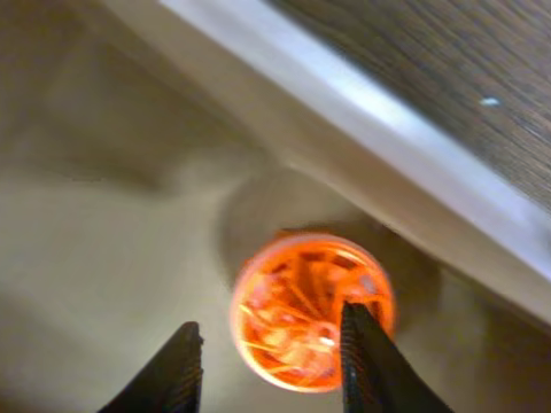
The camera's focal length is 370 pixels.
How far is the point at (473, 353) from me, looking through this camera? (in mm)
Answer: Depth: 152 millimeters.
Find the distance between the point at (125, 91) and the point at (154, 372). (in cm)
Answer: roughly 9.9 centimeters
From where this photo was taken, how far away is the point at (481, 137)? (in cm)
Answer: 14.2 centimeters from the camera.
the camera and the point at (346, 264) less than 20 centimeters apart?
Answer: yes
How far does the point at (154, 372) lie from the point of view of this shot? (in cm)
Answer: Roughly 6.6 centimeters.
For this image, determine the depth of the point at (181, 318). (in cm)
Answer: Somewhere near 14.0 centimeters.
